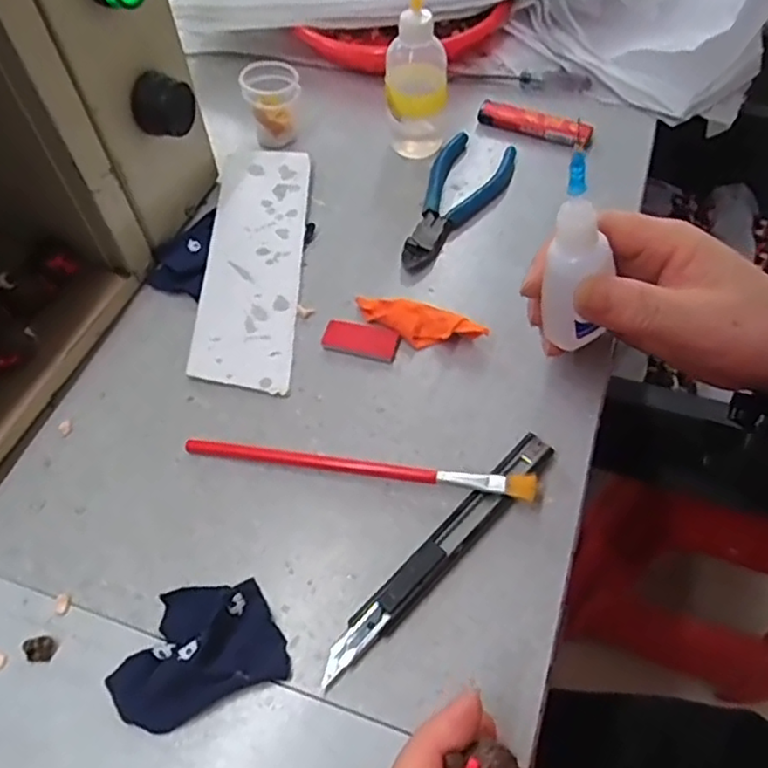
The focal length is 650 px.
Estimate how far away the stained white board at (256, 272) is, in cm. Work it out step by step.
Edge pixels: (265, 150), (236, 386)
True size parallel to the image plane: about 14.2 cm
Apparent size = sqrt((265 - 236)^2 + (386 - 150)^2) = 238 px
Depth = focal length * true size / apparent size = 650 * 14.2 / 238 = 38.8 cm
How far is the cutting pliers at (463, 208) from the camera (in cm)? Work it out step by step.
Edge pixels: (514, 146), (401, 259)
True size parallel to the image plane: about 10.2 cm
Apparent size = sqrt((514 - 401)^2 + (259 - 146)^2) = 160 px
Depth = focal length * true size / apparent size = 650 * 10.2 / 160 = 41.4 cm
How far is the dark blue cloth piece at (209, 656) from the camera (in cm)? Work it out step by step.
Edge pixels: (107, 689), (271, 615)
True size parallel to the image plane: about 7.2 cm
Apparent size = sqrt((271 - 107)^2 + (689 - 615)^2) = 180 px
Depth = focal length * true size / apparent size = 650 * 7.2 / 180 = 26.0 cm
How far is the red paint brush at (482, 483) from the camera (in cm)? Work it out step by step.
Edge pixels: (184, 450), (540, 488)
True size parallel to the image plane: about 16.9 cm
Apparent size = sqrt((540 - 184)^2 + (488 - 450)^2) = 358 px
Depth = focal length * true size / apparent size = 650 * 16.9 / 358 = 30.7 cm
